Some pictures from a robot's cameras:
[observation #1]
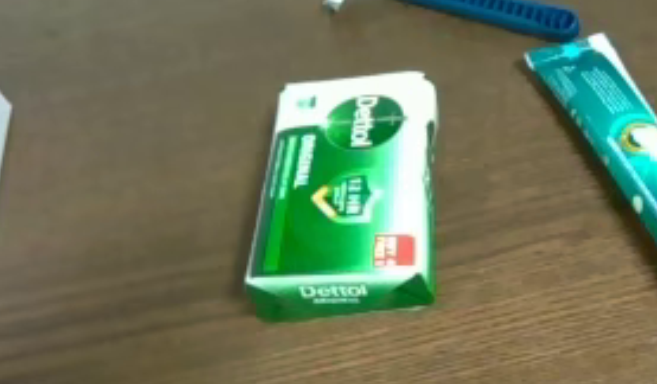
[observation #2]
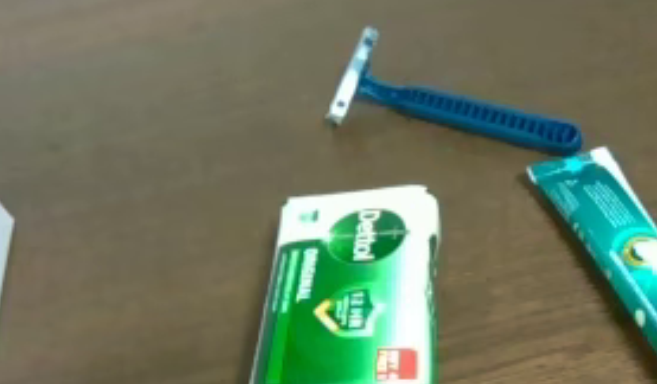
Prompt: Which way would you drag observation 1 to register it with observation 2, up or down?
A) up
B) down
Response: B

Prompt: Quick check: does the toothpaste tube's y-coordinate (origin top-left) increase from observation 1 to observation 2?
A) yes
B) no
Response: A

